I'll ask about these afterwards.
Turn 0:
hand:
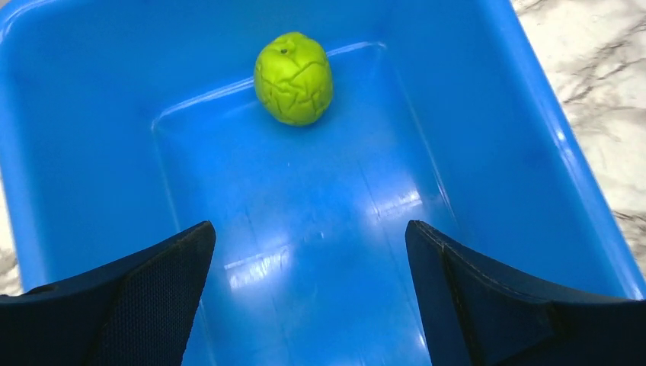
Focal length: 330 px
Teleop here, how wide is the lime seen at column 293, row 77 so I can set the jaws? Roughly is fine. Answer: The physical width of the lime seen at column 293, row 77 comes out to 0.06 meters.
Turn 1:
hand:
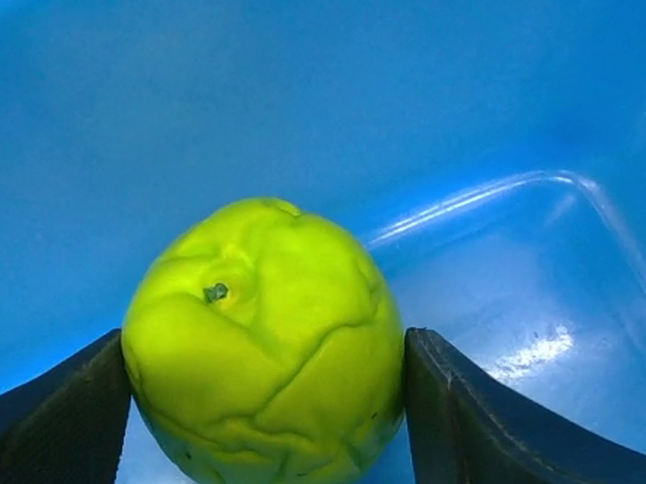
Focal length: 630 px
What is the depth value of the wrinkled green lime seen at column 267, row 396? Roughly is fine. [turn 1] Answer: The camera depth at the wrinkled green lime seen at column 267, row 396 is 0.12 meters.
